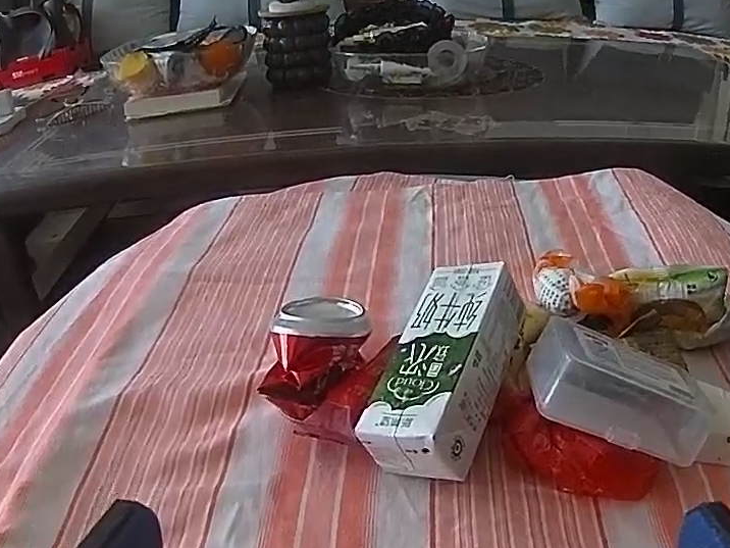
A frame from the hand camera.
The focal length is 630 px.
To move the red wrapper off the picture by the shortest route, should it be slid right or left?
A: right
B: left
A
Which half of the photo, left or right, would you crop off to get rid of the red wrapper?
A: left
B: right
B
